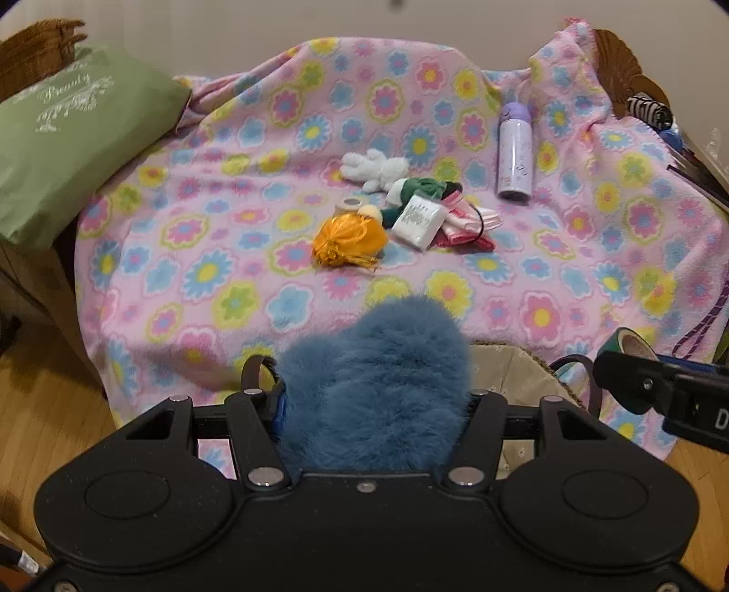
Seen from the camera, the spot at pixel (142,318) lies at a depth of 12.3 inches.
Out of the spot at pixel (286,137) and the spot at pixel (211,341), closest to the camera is the spot at pixel (211,341).
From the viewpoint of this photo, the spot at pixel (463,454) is 2.7 inches away.
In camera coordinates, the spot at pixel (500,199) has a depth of 21.6 inches.
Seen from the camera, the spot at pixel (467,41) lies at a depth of 19.2 inches.
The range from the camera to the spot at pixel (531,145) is 20.4 inches.
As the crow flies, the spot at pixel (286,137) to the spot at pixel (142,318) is 15.6 inches.
